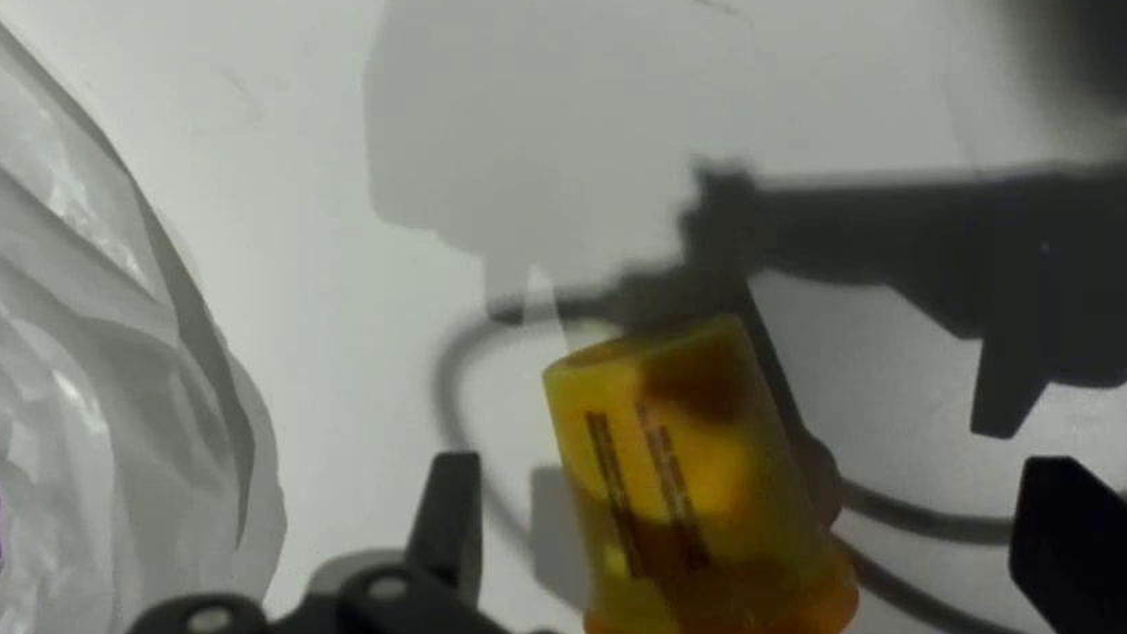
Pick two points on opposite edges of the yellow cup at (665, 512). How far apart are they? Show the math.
Actual size ≈ 4.0 cm
Edge pixels: (580, 531), (803, 482)
Apparent size = √((803 − 580)² + (531 − 482)²) = 228 px
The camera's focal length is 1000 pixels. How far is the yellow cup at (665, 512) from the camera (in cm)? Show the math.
Depth = focal length × actual size / apparent size = 1000 × 4.0 / 228 = 17.5 cm
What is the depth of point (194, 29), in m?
0.211
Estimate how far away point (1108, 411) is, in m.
0.179
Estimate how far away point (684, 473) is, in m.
0.167
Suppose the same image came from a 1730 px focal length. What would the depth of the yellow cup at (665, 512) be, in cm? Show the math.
Depth = focal length × actual size / apparent size = 1730 × 4.0 / 228 = 30.4 cm
